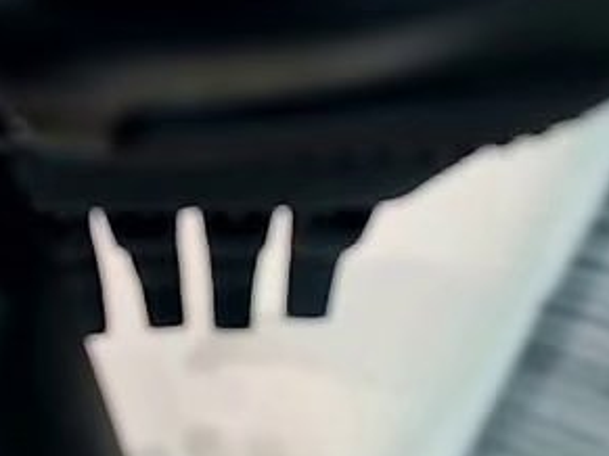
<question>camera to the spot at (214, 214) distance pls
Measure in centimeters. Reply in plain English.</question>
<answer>In this image, the depth of the spot at (214, 214) is roughly 10.9 cm.</answer>
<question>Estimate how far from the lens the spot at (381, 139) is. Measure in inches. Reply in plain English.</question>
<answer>In this image, the depth of the spot at (381, 139) is roughly 2.8 in.</answer>
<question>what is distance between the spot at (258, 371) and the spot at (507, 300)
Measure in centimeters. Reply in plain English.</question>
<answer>The real-world distance between the spot at (258, 371) and the spot at (507, 300) is approximately 18.6 cm.</answer>
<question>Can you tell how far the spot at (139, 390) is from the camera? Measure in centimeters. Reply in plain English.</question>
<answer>From where the picture was taken, the spot at (139, 390) is about 27.2 cm away.</answer>
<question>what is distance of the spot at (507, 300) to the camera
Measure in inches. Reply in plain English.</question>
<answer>The distance from the camera to the spot at (507, 300) is 15.4 in.</answer>
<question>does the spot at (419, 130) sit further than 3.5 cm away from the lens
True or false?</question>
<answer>True.</answer>
